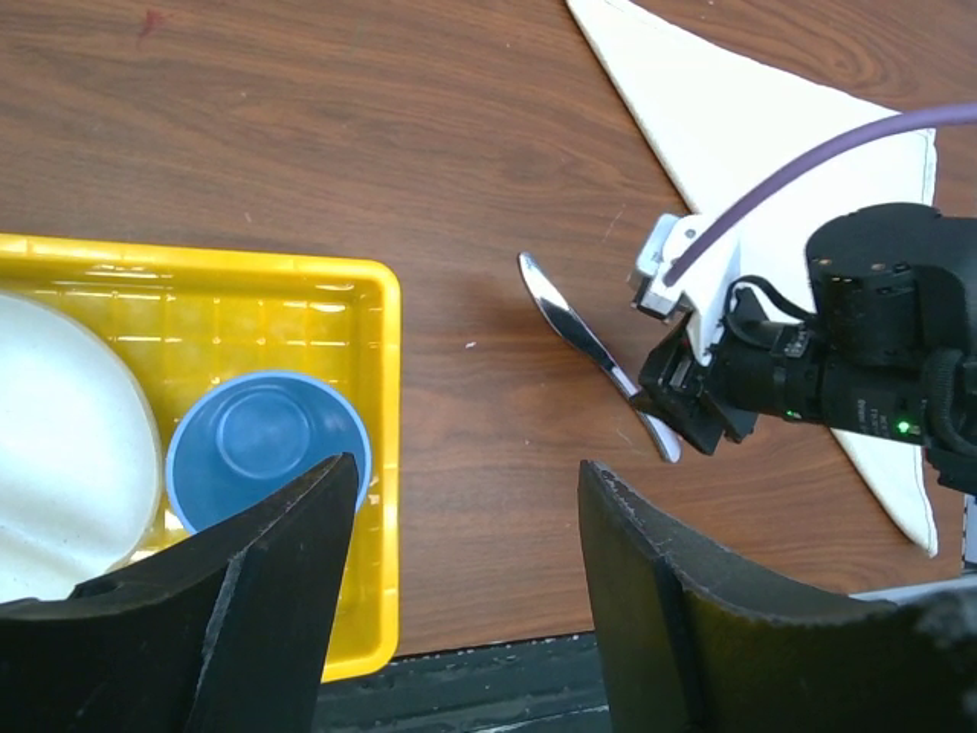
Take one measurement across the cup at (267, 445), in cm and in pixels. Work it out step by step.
Actual size ≈ 8.4 cm
Endpoints: (167, 460), (365, 432)
Size in pixels = √((365 − 167)² + (460 − 432)²) = 200 px
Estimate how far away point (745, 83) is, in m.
0.552
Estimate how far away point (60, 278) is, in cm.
32.5
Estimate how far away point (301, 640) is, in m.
0.106
